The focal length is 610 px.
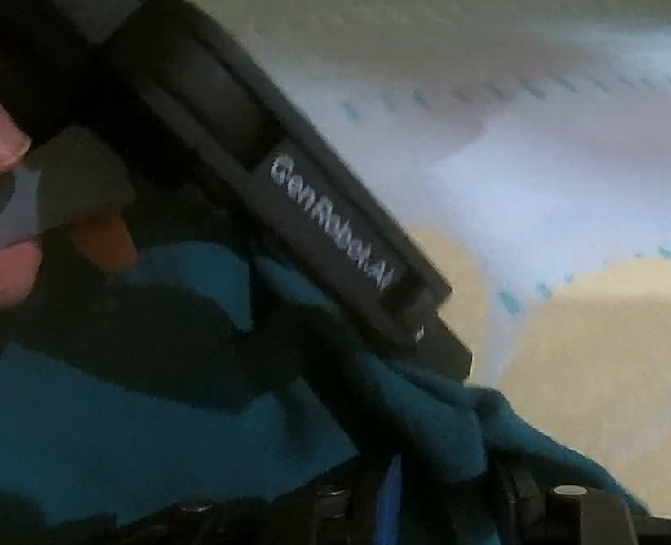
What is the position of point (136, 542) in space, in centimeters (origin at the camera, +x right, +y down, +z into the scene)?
(-2.9, 3.6, 7.6)

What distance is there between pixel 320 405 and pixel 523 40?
338 millimetres

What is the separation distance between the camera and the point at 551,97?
334mm

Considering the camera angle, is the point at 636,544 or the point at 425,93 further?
the point at 425,93

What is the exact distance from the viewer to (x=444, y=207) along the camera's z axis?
254 millimetres

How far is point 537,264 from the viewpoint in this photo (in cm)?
22.7

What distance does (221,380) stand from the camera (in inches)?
7.03

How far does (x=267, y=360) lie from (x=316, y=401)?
0.86 inches

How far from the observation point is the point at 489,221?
9.69 inches

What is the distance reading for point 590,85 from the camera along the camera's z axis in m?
0.352

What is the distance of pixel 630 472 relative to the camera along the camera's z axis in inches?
6.40

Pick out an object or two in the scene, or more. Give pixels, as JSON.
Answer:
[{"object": "teal pants", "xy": [55, 432]}]

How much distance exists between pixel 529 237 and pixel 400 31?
0.748ft

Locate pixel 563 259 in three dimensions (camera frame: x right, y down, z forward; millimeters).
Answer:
(90, -6, 230)

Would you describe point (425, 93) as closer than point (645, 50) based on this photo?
Yes

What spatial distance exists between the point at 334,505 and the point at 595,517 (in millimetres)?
42

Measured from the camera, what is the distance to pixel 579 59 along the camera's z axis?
381 mm

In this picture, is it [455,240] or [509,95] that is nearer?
[455,240]
